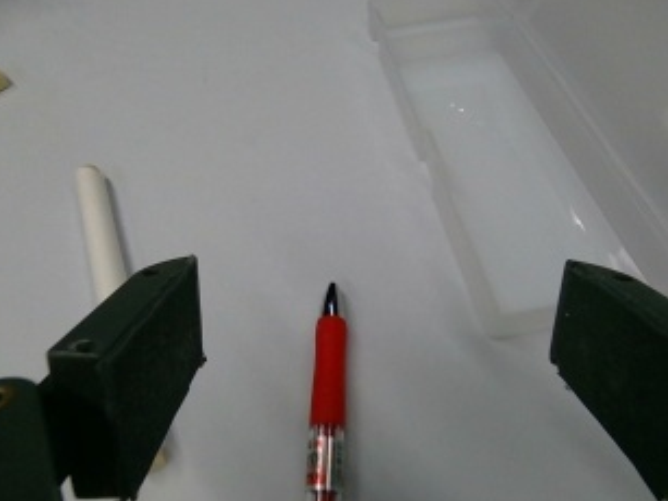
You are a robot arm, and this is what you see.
Can you tell how far the pen @ (327, 406) is from the camera?
=> around 6.2 inches
how far apart the spot at (196, 25) and the pen @ (327, 406)
=> around 10.5 inches
which one is more distant the spot at (584, 351) or the spot at (264, 175)
=> the spot at (264, 175)
Estimate the distance between the camera and the spot at (257, 25).
=> around 12.0 inches
Depth of the spot at (582, 240) from the viewer?
=> around 7.8 inches
